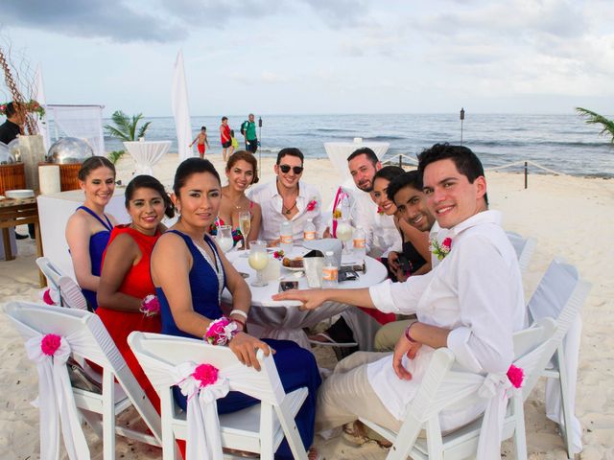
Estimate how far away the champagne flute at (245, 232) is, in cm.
386.5
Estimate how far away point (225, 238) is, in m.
3.518
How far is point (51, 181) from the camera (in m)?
5.590
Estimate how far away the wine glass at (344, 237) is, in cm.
378.9
